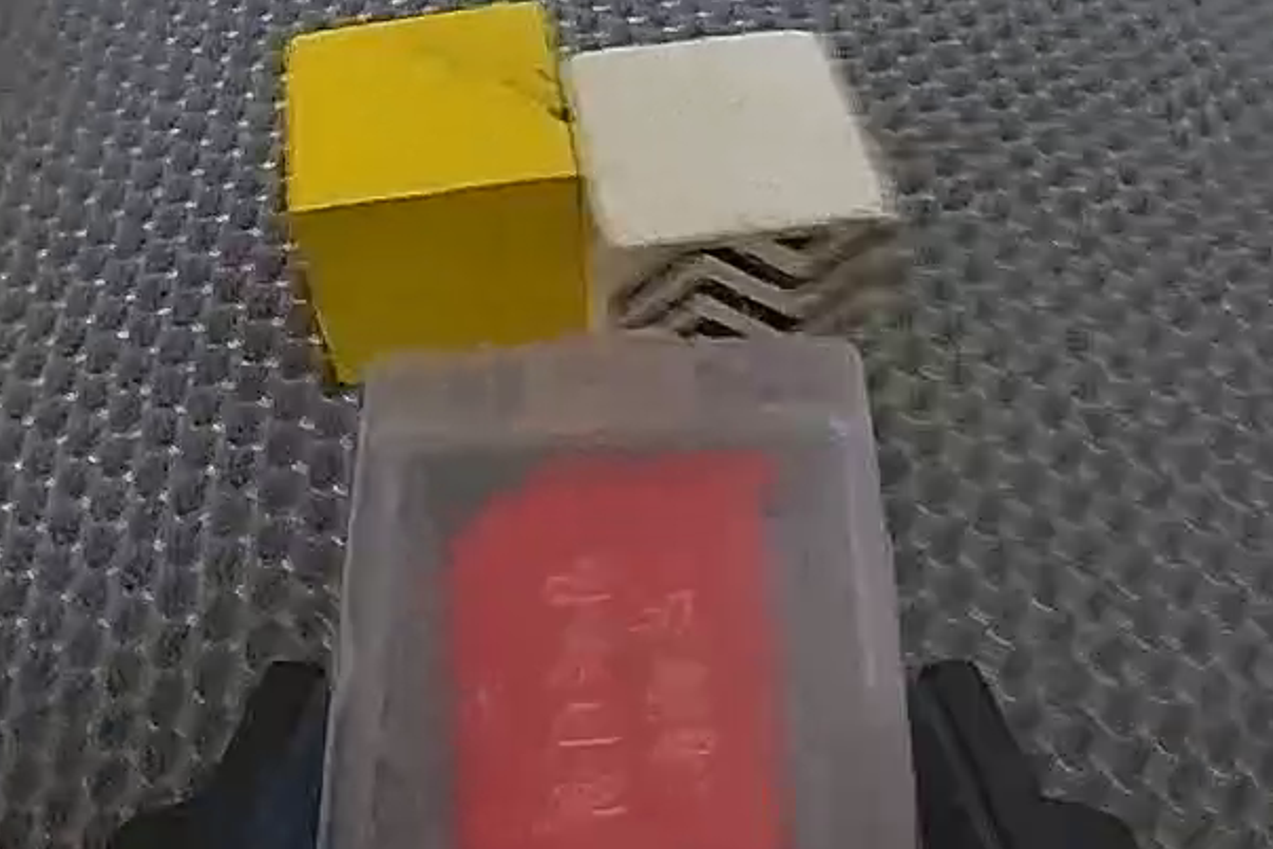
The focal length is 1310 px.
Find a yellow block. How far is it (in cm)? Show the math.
Pixel: (433, 163)
Edge pixels: (289, 214), (577, 166)
Apparent size = √((577 - 289)² + (214 - 166)²) = 292 px
Physical size ≈ 2.9 cm
Depth = focal length · physical size / apparent size = 1310 · 2.9 / 292 = 13.0 cm
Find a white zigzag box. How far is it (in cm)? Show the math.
Pixel: (727, 155)
Edge pixels: (590, 206), (884, 171)
Apparent size = √((884 - 590)² + (206 - 171)²) = 296 px
Physical size ≈ 3.0 cm
Depth = focal length · physical size / apparent size = 1310 · 3.0 / 296 = 13.3 cm
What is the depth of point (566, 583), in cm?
11.1
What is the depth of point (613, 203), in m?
0.128
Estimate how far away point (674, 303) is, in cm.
13.1
